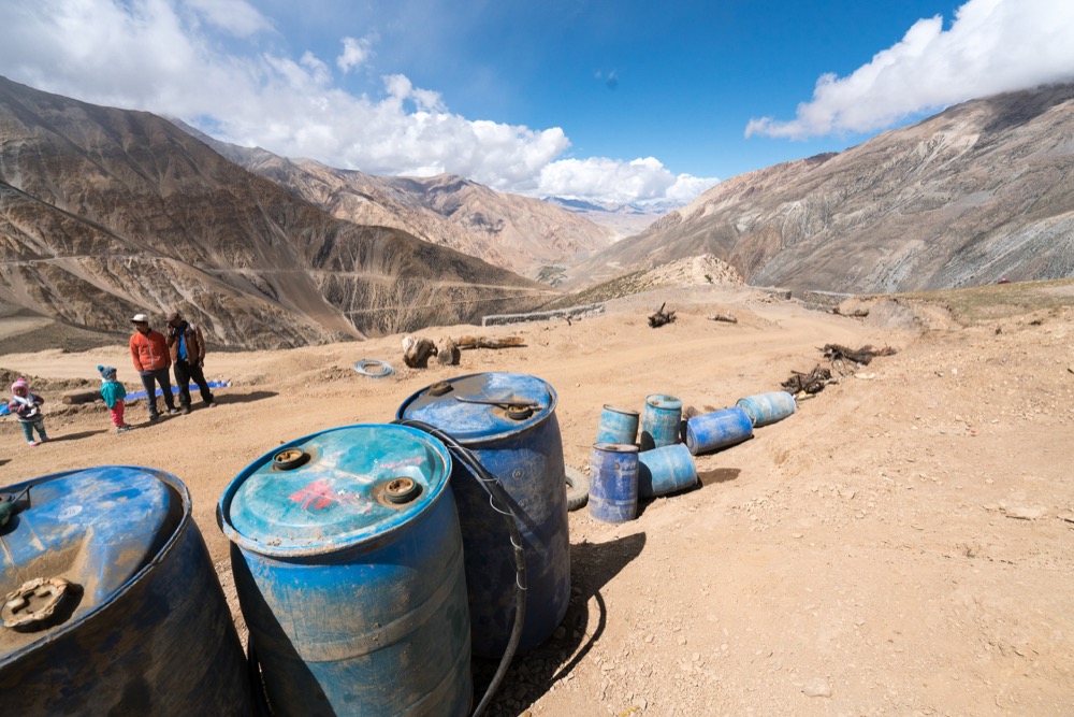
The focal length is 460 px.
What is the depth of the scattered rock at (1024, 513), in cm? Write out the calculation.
Edges: (1005, 511), (1043, 515)
Real size ≈ 36.4 cm
Apparent size = √((1043 − 1005)² + (515 − 511)²) = 38 px
Depth = focal length × real size ÷ apparent size = 460 × 36.4 ÷ 38 = 440.6 cm
